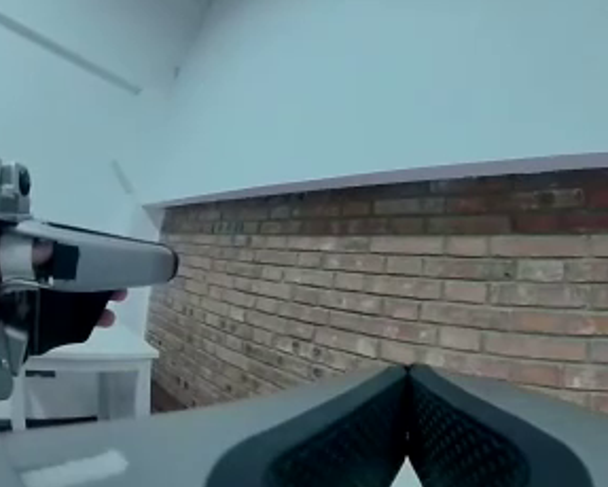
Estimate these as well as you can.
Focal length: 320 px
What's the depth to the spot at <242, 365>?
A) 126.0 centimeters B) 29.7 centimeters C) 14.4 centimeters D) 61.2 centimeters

A

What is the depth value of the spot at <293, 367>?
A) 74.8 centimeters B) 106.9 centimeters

B

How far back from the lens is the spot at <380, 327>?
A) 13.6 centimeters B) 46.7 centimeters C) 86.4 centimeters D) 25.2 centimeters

C

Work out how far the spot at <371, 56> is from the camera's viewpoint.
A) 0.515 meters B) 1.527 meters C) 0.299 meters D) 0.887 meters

D

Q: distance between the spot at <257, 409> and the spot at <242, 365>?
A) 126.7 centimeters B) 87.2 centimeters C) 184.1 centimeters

A

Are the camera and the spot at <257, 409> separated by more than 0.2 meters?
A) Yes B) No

B

